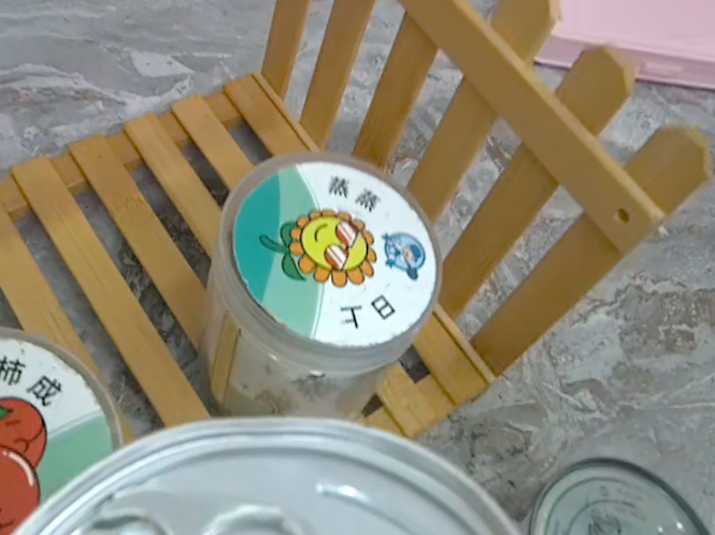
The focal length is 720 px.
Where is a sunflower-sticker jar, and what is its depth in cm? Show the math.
Position in the image: (327, 251)
Endpoints: (209, 281), (437, 289)
Apparent size = sqrt((437 - 209)^2 + (289 - 281)^2) = 228 px
True size ≈ 8.1 cm
Distance = focal length * true size / apparent size = 720 * 8.1 / 228 = 25.6 cm
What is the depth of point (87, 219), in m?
0.363
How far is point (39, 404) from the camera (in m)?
0.212
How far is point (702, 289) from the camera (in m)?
0.429
